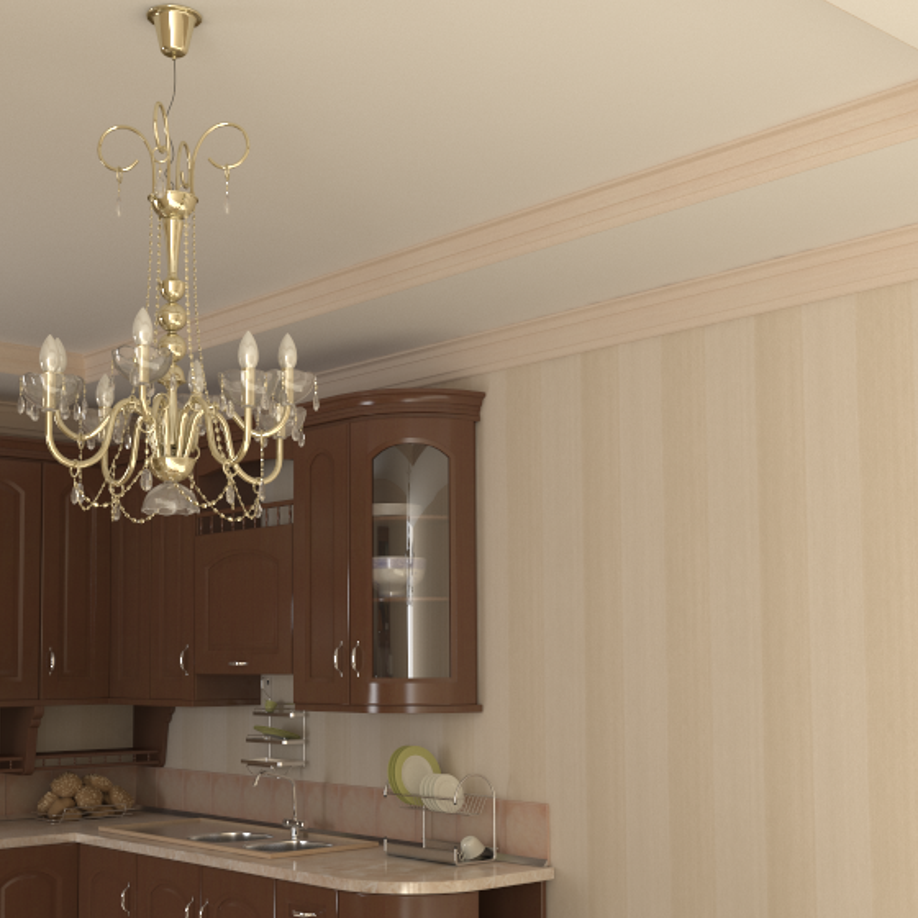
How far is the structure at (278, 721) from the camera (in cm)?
533.8
